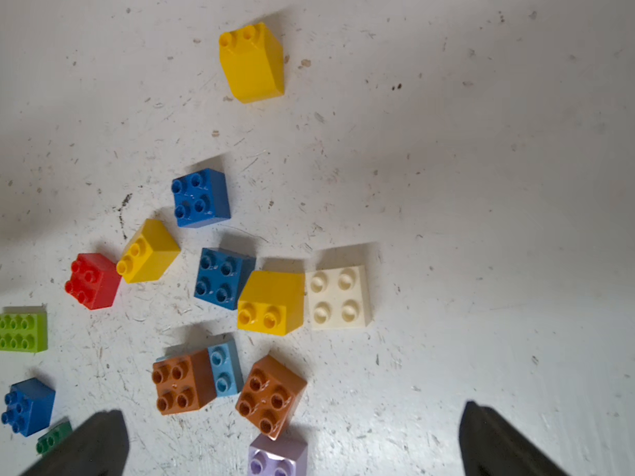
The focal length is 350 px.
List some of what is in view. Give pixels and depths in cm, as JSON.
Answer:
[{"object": "lilac brick", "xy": [276, 474], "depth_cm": 20.3}]

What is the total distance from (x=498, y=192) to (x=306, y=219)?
109 mm

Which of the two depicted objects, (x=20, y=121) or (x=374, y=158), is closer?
(x=374, y=158)

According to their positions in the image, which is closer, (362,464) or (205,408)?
(362,464)

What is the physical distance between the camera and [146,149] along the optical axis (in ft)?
0.881

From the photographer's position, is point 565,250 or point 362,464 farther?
point 362,464

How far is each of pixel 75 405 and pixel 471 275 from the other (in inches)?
12.57

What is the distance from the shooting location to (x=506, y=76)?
0.655ft

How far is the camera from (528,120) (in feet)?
0.642

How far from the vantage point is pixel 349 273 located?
19.7 cm

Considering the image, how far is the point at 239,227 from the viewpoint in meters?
0.241

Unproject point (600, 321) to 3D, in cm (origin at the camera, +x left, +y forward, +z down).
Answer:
(-13.6, 18.3, 3.8)

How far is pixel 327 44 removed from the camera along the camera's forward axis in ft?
0.752

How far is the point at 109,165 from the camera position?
0.916 feet

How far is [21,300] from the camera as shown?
302 mm

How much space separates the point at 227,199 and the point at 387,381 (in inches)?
5.95

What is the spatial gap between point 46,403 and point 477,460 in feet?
1.123

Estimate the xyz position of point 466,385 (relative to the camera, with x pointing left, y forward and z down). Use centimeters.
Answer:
(-7.9, 19.8, 7.4)
